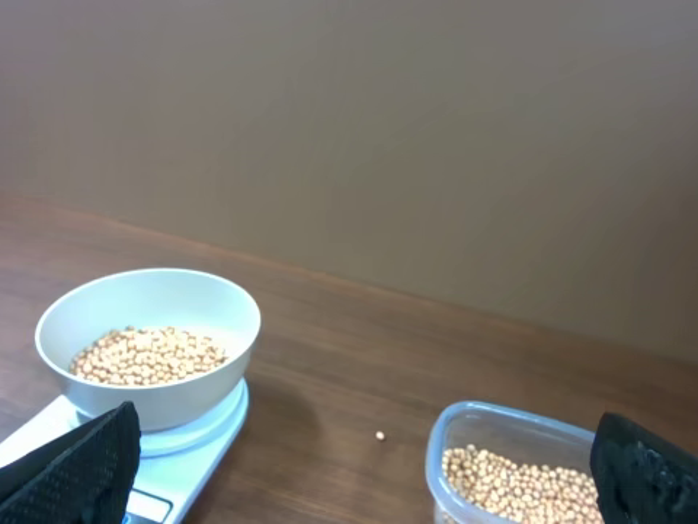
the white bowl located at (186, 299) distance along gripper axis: 0.33 metres
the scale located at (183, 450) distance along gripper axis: 0.20 metres
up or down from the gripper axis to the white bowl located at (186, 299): down
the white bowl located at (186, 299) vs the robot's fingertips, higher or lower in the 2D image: higher
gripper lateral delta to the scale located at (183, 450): 0.14 metres to the left
